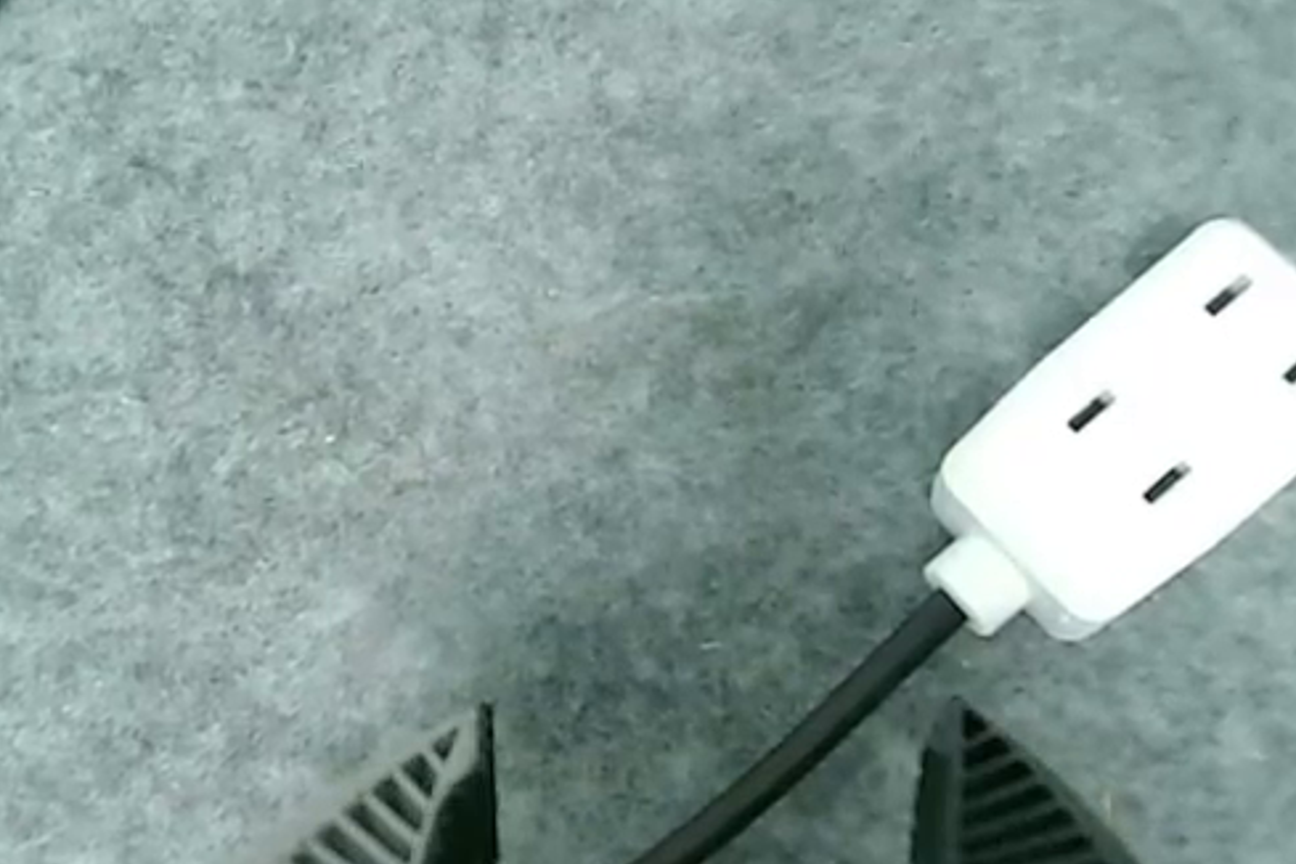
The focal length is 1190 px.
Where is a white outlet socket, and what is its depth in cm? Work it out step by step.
Location: (1167, 425)
Edges: (1077, 329), (1240, 520)
Size in pixels = sqrt((1240 - 1077)**2 + (520 - 329)**2) = 251 px
Actual size ~ 3.0 cm
Distance from the camera = focal length * actual size / size in pixels = 1190 * 3.0 / 251 = 14.2 cm
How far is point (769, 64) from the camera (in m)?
0.19
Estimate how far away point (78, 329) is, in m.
0.20
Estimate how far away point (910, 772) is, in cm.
15.8
